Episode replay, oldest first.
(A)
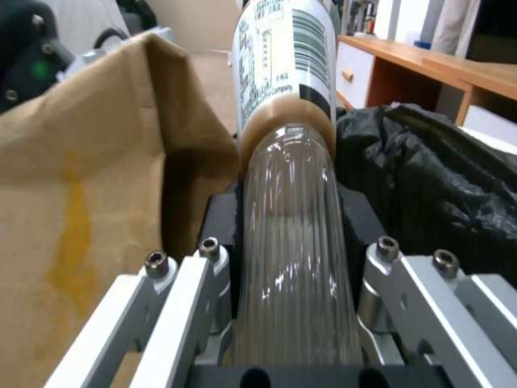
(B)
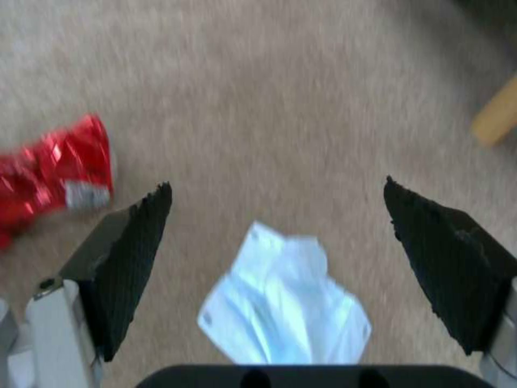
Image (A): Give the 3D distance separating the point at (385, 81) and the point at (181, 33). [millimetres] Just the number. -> 2926
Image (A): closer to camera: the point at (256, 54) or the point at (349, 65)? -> point at (256, 54)
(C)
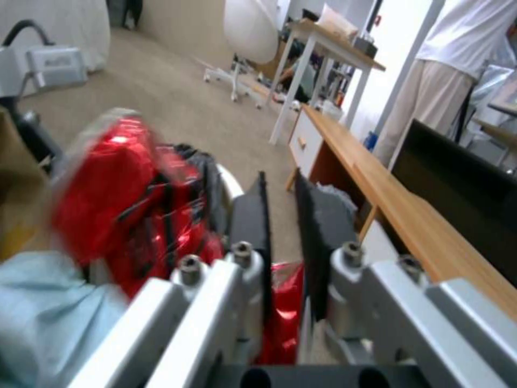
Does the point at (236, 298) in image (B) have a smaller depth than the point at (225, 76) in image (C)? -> Yes.
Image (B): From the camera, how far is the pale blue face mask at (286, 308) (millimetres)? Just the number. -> 202
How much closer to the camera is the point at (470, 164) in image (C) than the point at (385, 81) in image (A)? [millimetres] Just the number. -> 235
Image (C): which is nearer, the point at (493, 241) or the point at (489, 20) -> point at (493, 241)
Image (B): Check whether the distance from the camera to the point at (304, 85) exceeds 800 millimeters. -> No.
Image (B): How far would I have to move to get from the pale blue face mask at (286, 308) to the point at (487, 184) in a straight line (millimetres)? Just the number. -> 284
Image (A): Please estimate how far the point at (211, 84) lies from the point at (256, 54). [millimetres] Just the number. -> 2140
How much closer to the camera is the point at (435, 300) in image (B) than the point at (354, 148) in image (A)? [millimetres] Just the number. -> 84
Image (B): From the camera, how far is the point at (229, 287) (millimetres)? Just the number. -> 215
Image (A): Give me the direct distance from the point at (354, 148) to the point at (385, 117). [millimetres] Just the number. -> 23
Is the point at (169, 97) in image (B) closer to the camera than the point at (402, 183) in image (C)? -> Yes.
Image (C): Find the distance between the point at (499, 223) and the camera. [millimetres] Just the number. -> 724
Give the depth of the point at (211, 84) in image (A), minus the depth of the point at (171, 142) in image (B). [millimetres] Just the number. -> 1864
